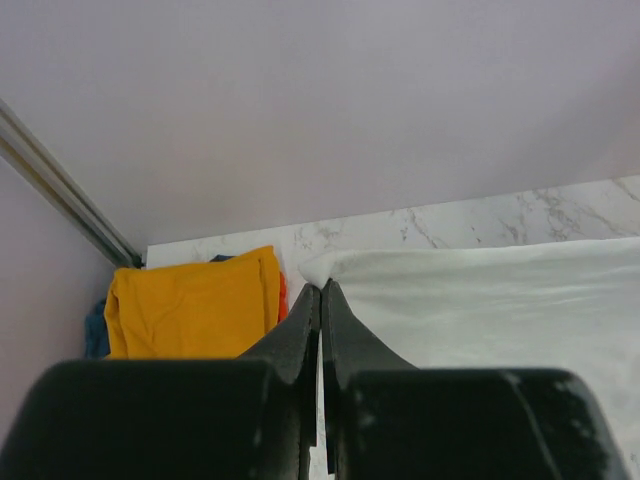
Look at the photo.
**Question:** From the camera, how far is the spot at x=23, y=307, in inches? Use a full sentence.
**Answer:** In camera coordinates, the spot at x=23, y=307 has a depth of 17.0 inches.

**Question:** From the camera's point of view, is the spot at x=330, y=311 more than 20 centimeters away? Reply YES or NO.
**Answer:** NO

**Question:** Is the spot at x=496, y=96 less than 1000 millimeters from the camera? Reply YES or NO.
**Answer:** YES

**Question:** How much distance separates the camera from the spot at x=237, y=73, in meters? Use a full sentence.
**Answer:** The spot at x=237, y=73 lies at roughly 0.431 meters from the camera.

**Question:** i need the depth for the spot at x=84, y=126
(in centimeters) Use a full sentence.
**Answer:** The camera is separated from the spot at x=84, y=126 by 45.4 centimeters.

